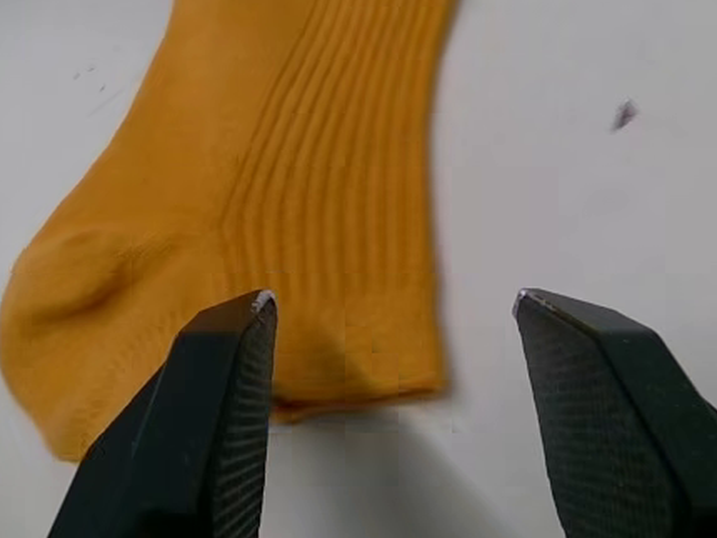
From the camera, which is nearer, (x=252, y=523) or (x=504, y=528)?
(x=252, y=523)

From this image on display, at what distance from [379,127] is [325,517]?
2.98 inches

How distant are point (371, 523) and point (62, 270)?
7.3cm

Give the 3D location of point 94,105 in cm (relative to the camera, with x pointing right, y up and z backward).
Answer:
(-6.9, 4.2, -16.6)

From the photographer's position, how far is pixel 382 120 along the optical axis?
135mm

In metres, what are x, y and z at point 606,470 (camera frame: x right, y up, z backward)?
(0.027, -0.022, -0.072)

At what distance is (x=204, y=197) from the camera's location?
12.7cm

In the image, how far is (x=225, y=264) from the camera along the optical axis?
4.72 inches

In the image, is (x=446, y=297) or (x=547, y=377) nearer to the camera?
(x=547, y=377)

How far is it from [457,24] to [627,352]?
0.320 ft

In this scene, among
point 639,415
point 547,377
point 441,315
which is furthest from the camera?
point 441,315

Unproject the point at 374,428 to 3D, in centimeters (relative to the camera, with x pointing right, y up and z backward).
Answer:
(0.3, -2.7, -11.1)

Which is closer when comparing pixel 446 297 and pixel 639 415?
pixel 639 415

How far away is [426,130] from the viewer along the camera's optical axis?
0.135 meters

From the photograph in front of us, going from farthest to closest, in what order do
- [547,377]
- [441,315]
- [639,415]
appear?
[441,315] > [547,377] > [639,415]

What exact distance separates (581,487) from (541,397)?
0.64 inches

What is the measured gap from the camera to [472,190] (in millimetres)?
126

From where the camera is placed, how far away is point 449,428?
10.7cm

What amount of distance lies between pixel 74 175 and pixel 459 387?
10.7 cm

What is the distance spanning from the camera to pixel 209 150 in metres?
0.133

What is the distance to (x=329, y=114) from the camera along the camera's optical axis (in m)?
0.137

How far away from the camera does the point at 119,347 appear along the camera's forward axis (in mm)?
117
